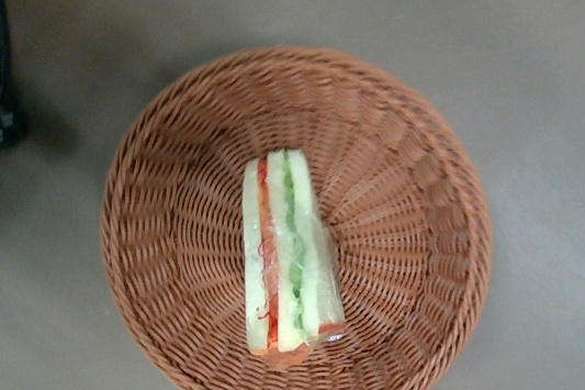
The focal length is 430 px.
Q: If someone wrote a plus sign in front of their answer for the length of the sandwich minus the length of the round reddish-brown basket @ column 403, row 207, did they err?
A: Yes
Q: Would it be wrong to call the round reddish-brown basket @ column 403, row 207 the smaller one compared with the sandwich?
A: Yes
